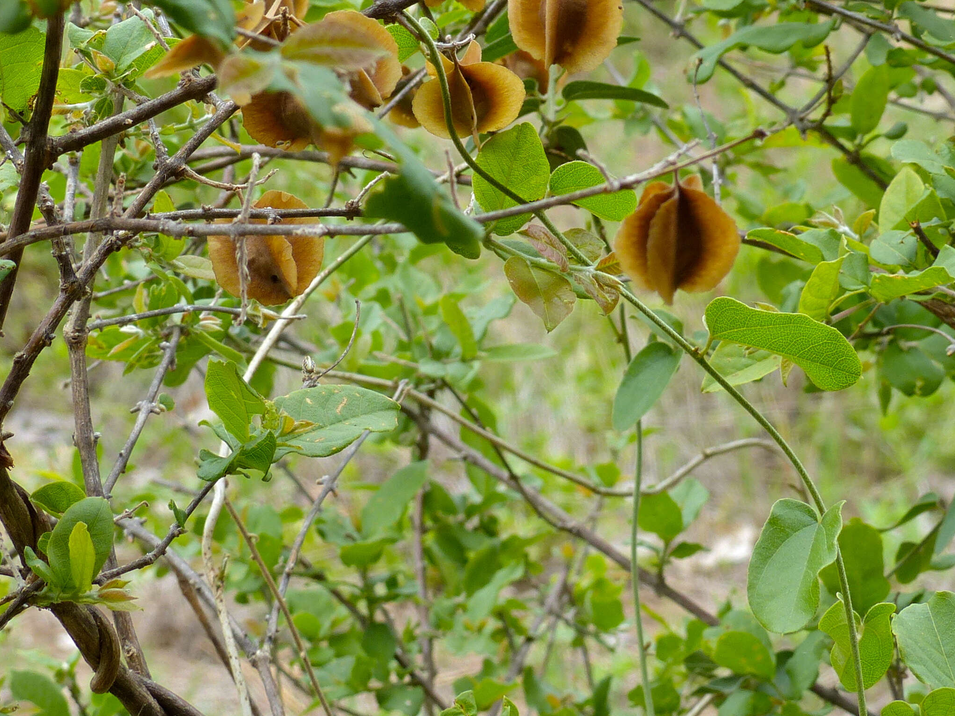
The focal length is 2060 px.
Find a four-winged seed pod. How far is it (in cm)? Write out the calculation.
Location: (677, 239)
Edge pixels: (614, 245), (741, 239)
Apparent span = sqrt((741 - 614)**2 + (245 - 239)**2) = 127 px
Real span ~ 3.1 cm
Depth = focal length * real span / apparent span = 2060 * 3.1 / 127 = 50.3 cm
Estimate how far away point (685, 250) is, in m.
0.502
